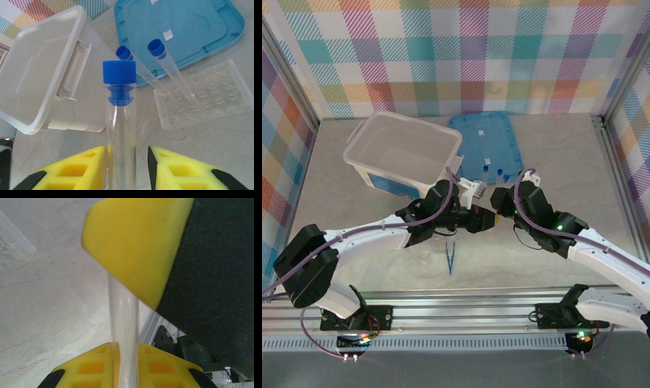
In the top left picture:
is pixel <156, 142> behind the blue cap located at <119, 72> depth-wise Yep
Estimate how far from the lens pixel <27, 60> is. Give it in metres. 0.472 metres
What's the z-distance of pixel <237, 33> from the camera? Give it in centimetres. 26.6 centimetres
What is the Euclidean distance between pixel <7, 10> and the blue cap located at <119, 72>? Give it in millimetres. 700 millimetres
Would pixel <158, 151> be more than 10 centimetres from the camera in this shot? Nope
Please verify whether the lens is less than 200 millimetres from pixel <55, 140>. Nope
